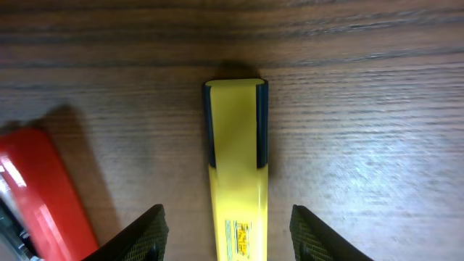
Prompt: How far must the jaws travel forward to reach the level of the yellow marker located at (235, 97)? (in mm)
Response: 7 mm.

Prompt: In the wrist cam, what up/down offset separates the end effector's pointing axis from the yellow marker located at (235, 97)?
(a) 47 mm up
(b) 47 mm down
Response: a

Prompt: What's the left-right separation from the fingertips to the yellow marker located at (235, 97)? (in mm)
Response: 2 mm to the right.

